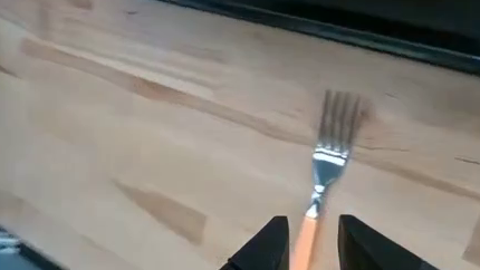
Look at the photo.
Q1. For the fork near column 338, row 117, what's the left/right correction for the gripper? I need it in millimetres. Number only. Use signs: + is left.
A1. -28

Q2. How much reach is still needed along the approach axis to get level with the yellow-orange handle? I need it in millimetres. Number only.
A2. 136

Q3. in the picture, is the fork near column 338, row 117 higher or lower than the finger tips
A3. higher

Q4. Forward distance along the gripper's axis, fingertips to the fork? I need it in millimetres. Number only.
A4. 154

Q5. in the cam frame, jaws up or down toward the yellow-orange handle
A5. down

